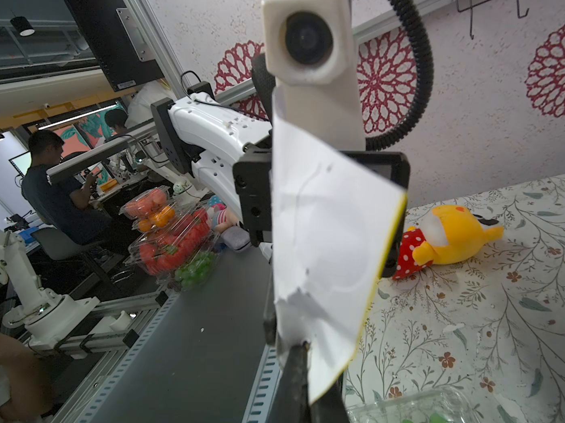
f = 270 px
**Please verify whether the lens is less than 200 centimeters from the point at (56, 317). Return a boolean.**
true

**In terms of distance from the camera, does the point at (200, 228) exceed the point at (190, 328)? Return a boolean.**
true

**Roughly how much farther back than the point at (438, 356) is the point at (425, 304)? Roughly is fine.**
7 centimeters

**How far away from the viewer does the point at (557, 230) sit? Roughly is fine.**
40 centimeters

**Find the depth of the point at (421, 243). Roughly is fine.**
42 centimeters

